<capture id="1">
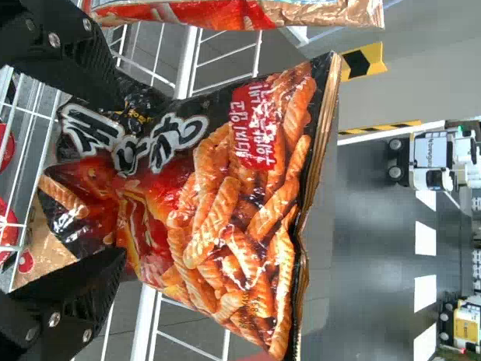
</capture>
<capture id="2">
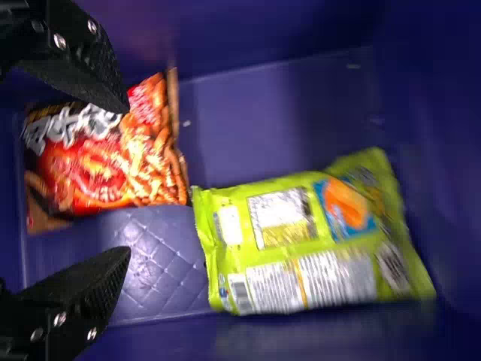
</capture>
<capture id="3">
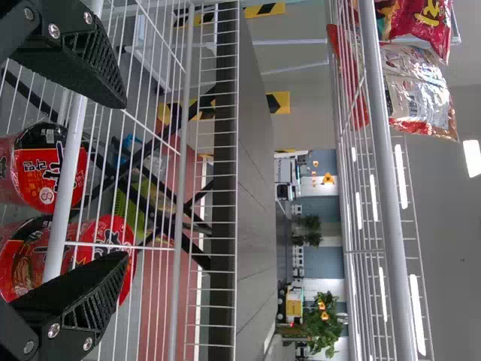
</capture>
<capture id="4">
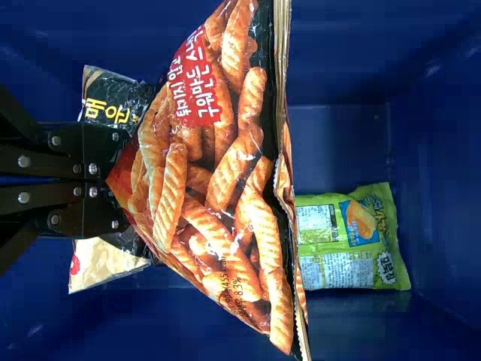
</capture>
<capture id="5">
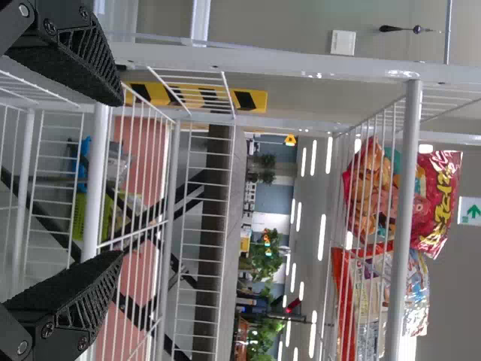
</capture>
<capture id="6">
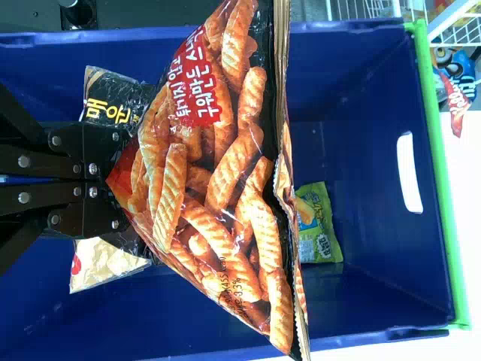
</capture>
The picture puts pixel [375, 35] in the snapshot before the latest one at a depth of 1.467 meters.
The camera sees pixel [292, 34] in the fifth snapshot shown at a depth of 1.499 meters.
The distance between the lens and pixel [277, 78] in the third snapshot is 1.666 meters.
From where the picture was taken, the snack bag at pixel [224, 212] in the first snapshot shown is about 0.142 meters away.
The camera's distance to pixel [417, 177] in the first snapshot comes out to 3.670 meters.
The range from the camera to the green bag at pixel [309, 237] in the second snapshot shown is 0.309 meters.
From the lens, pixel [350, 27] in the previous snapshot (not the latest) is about 1.476 meters away.
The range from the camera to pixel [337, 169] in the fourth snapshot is 0.260 meters.
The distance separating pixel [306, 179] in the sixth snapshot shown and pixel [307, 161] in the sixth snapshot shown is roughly 0.020 meters.
